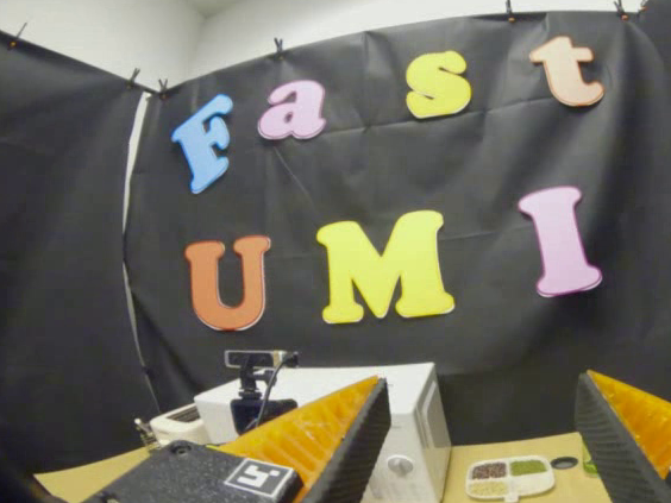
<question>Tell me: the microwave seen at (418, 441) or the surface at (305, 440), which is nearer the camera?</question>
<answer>The surface at (305, 440)</answer>
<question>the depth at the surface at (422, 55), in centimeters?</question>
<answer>104.9 centimeters</answer>
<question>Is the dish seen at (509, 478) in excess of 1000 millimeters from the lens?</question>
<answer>No</answer>
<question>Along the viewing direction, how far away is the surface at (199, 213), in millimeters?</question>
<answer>1267 millimeters</answer>
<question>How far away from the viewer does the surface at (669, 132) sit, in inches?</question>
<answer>27.1 inches</answer>
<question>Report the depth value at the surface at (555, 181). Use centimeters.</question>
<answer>85.4 centimeters</answer>
